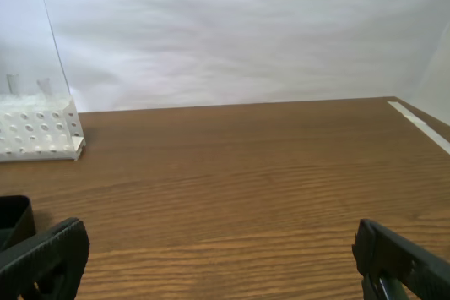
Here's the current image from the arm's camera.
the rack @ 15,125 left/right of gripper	left
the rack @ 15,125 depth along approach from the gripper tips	27.2 centimeters
